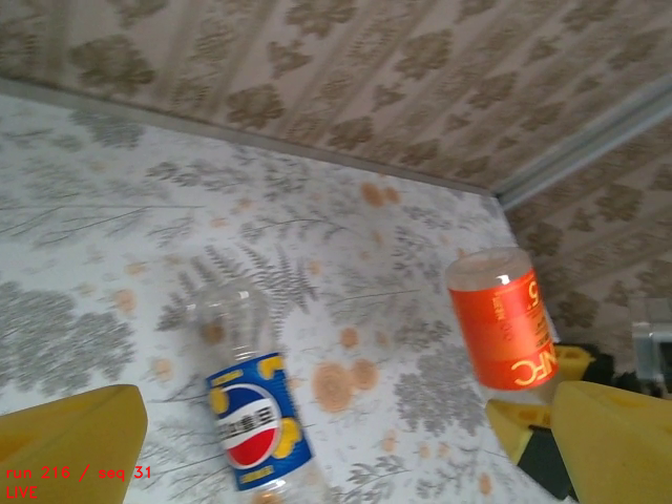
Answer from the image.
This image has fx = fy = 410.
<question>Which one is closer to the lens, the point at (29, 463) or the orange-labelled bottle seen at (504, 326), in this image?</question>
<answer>the point at (29, 463)</answer>
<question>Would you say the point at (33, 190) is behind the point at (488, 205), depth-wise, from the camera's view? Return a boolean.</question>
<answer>false</answer>
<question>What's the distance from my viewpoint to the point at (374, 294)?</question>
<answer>466 millimetres</answer>
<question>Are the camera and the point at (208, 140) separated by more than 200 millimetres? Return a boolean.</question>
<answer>true</answer>
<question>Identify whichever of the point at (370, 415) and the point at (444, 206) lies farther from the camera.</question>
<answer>the point at (444, 206)</answer>
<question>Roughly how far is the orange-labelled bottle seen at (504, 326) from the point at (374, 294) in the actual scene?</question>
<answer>215 millimetres</answer>
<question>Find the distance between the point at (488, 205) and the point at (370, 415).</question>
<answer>494 millimetres</answer>
